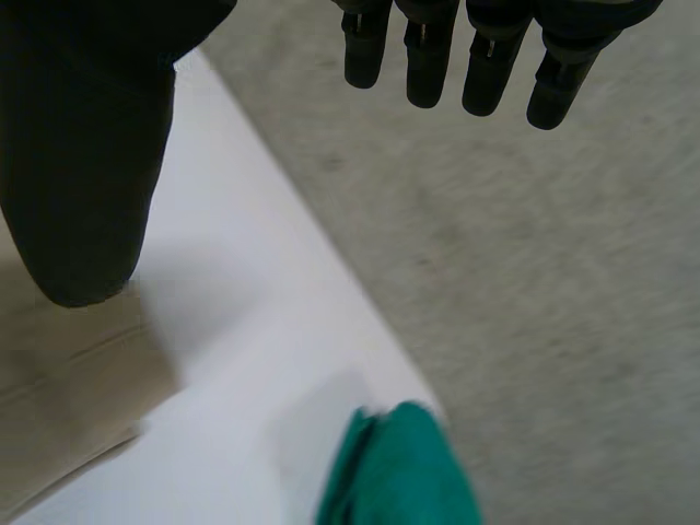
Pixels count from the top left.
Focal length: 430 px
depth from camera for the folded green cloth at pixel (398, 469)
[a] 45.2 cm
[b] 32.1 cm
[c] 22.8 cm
[b]
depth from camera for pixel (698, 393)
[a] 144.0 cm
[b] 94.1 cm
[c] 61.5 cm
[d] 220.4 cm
[c]
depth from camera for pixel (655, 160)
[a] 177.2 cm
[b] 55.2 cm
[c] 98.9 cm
[b]
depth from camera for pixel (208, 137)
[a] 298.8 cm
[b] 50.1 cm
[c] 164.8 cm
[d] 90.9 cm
[b]
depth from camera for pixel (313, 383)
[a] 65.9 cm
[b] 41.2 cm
[b]
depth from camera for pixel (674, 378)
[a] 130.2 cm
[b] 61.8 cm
[b]
